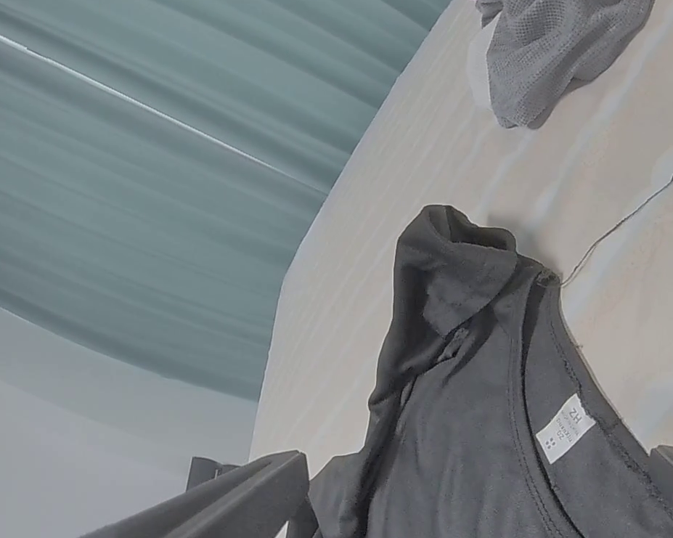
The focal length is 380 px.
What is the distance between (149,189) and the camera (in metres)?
1.724

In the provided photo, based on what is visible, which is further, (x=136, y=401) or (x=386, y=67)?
(x=136, y=401)

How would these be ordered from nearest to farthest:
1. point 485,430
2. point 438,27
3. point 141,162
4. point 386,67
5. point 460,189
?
point 485,430, point 460,189, point 438,27, point 386,67, point 141,162

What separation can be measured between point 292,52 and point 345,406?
1357 millimetres

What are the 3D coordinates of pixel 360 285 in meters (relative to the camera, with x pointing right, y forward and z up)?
(0.034, 0.550, -0.024)

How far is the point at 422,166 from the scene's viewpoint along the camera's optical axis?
1.657 ft

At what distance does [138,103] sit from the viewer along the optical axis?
149.6 centimetres

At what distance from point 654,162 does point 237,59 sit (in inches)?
61.17

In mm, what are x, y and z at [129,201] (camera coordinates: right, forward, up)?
(-987, 1761, 305)

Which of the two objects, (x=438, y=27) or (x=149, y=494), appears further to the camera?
(x=149, y=494)

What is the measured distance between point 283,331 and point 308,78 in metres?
0.957

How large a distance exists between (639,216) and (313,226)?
1283mm

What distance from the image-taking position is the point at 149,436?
2.189m

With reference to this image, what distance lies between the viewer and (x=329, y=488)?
32.6 cm

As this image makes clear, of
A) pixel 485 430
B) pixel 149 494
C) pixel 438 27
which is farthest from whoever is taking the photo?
pixel 149 494

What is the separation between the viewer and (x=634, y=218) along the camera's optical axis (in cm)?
15.1

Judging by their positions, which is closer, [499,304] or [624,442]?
[624,442]

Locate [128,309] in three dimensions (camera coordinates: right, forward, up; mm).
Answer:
(-1205, 2151, -221)

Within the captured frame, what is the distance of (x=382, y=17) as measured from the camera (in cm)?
125.5

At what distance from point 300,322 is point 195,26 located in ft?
3.971

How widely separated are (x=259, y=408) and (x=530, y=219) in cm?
99.8

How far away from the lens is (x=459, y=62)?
0.552 m

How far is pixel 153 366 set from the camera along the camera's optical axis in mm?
2418
